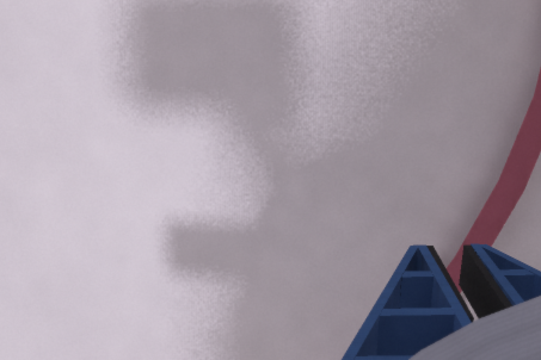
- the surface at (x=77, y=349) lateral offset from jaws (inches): left: 4
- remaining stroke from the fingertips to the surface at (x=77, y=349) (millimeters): 50
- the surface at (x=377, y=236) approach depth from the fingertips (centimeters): 4
